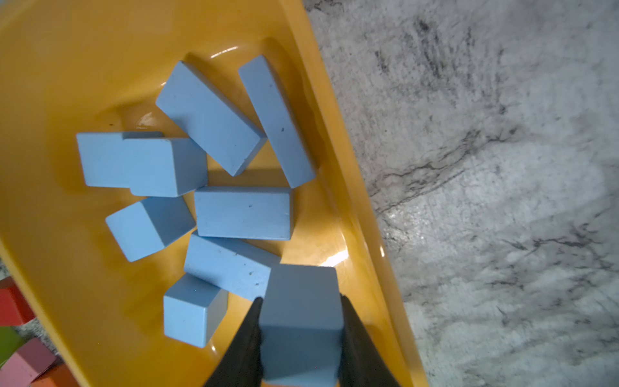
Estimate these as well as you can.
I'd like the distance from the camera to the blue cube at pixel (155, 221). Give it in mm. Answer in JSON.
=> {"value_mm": 127}
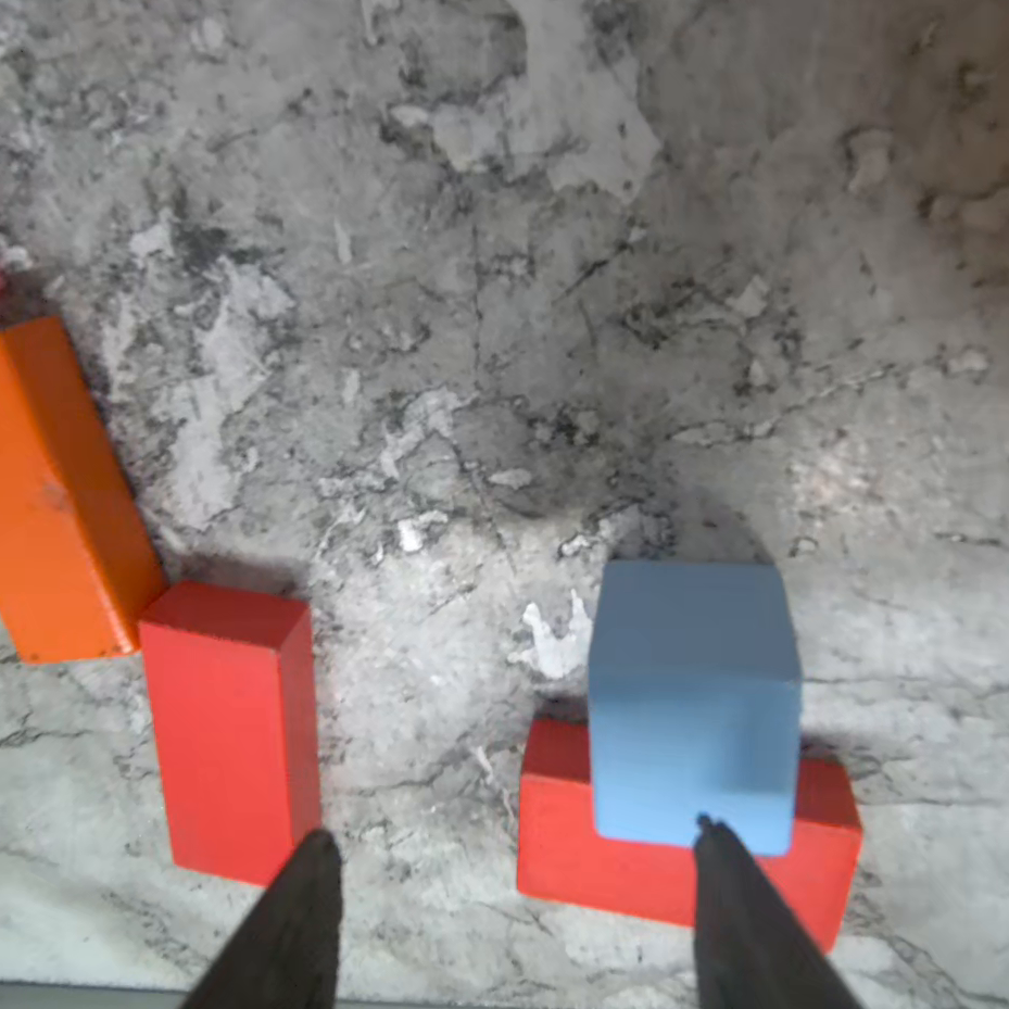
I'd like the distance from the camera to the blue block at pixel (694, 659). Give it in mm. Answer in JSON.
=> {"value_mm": 104}
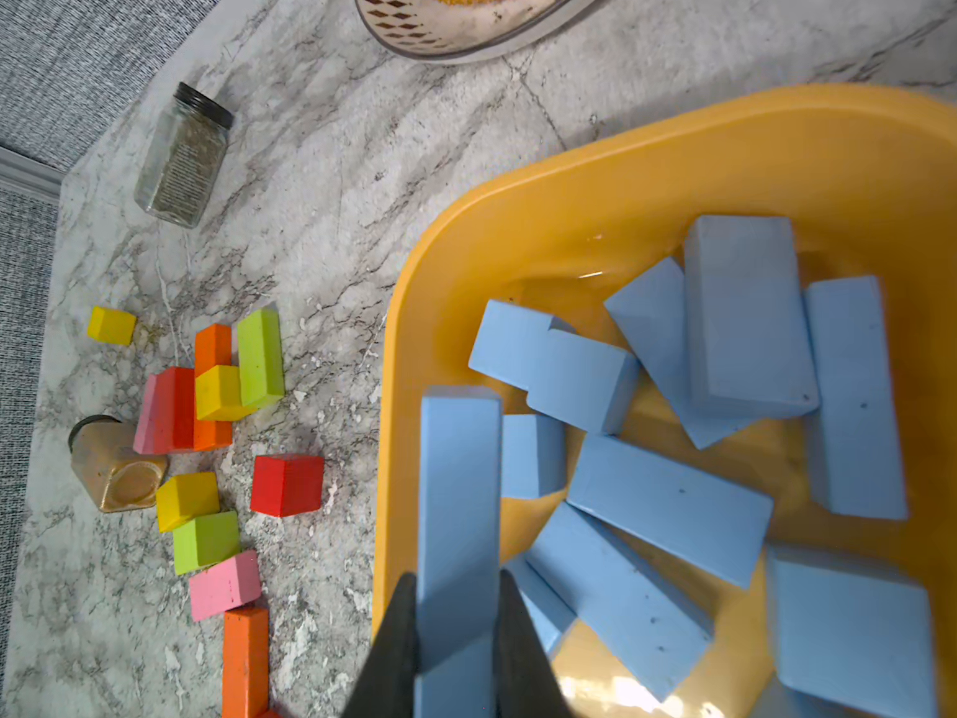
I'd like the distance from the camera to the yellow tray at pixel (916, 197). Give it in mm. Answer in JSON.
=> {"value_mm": 100}
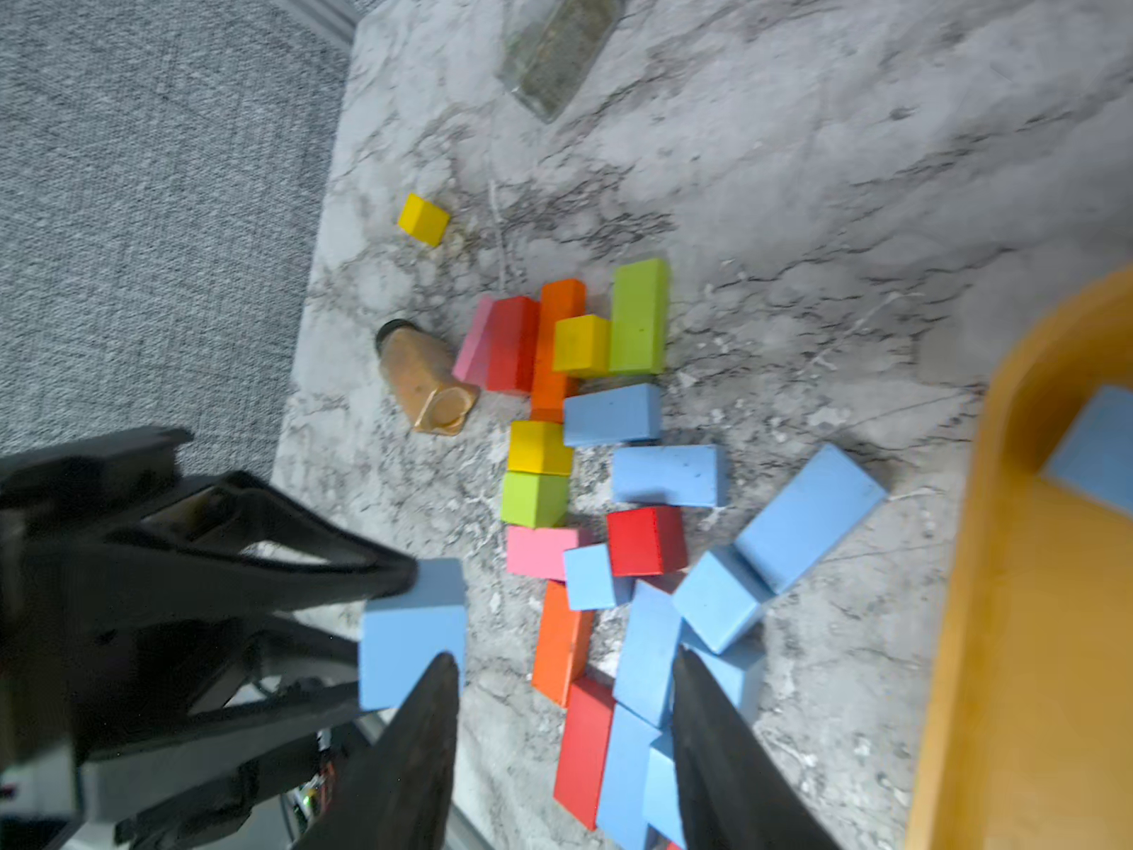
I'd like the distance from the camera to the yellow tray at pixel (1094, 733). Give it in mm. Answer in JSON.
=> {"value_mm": 151}
